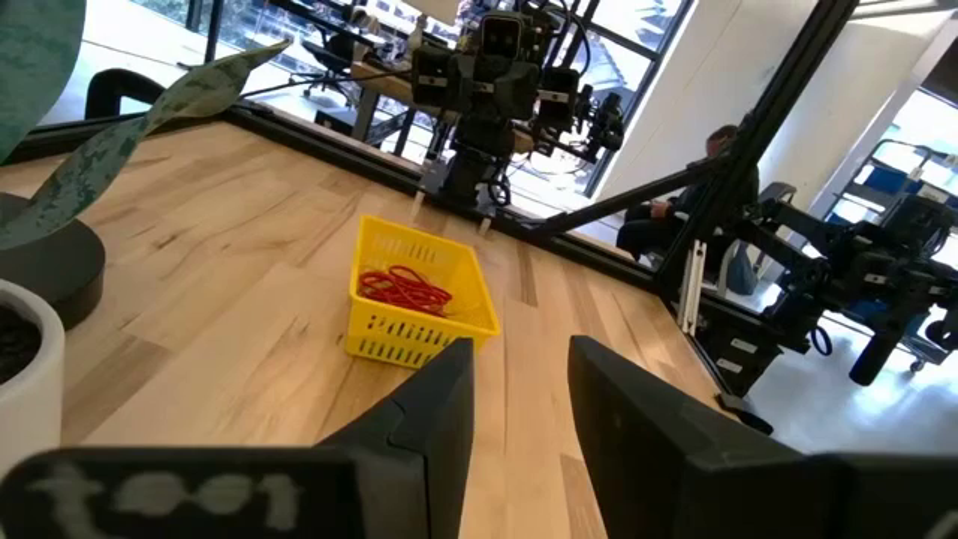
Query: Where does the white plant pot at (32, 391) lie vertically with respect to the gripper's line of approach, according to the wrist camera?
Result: 4.3 centimetres down.
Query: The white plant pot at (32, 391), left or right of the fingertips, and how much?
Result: 17.2 centimetres left.
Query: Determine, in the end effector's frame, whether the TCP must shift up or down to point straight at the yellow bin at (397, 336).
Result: Down.
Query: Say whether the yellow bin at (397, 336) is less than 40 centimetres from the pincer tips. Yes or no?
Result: Yes.
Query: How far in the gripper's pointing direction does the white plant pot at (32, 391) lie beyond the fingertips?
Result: ~5.0 centimetres.
